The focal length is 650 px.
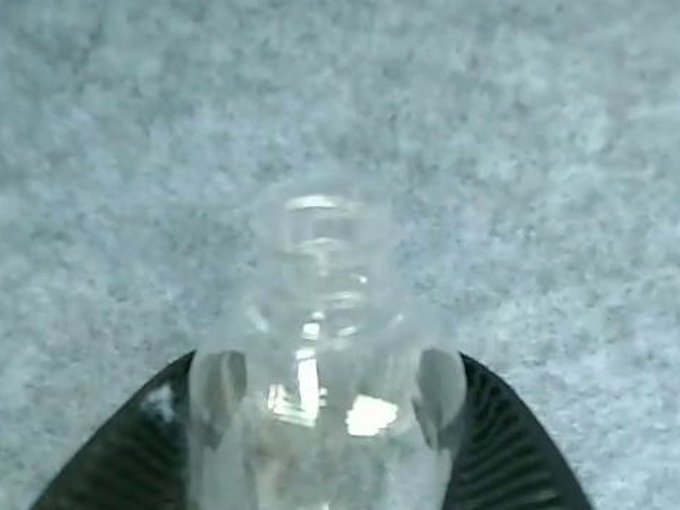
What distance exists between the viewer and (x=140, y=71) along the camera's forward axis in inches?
4.38

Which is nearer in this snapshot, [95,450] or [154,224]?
[95,450]

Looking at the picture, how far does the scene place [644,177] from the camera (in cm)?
11.6

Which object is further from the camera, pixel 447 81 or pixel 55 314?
pixel 55 314

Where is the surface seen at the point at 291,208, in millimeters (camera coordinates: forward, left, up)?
(117, 9, 9)

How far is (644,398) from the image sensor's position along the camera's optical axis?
13.6 centimetres

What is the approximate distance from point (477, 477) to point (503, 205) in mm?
50

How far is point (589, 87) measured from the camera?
0.361 ft

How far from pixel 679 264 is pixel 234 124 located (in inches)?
3.43

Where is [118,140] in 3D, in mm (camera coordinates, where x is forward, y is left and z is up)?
(116, 40, 21)

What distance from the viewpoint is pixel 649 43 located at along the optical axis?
4.20 inches

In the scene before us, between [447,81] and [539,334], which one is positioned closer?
[447,81]

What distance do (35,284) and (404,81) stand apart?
0.082m

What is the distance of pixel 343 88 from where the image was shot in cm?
11.1

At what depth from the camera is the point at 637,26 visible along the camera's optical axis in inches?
4.16

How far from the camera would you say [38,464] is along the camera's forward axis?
14.9cm

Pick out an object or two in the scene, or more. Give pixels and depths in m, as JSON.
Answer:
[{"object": "open bottle", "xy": [316, 232], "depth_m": 0.116}]

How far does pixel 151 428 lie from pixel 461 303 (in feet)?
0.205
